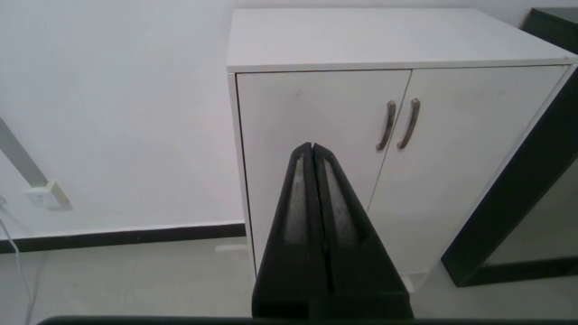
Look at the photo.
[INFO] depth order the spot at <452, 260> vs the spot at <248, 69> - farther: spot at <452, 260>
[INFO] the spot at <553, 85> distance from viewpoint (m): 0.436
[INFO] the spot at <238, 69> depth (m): 0.346
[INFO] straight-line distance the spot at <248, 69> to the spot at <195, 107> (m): 0.373
